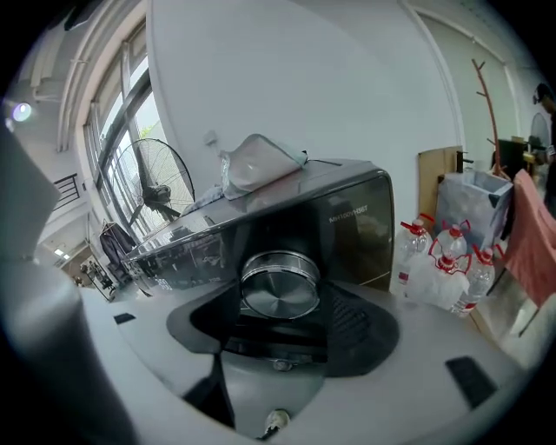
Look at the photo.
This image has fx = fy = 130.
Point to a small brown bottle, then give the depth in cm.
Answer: This photo doesn't show any small brown bottle.
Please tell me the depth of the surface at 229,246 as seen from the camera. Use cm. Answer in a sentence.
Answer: I'd say 9.7 cm.
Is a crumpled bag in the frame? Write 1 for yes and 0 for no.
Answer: 1
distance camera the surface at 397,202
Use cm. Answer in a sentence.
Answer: The depth is 94.4 cm.
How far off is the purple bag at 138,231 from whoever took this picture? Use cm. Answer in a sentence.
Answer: There isn't a purple bag in this view.
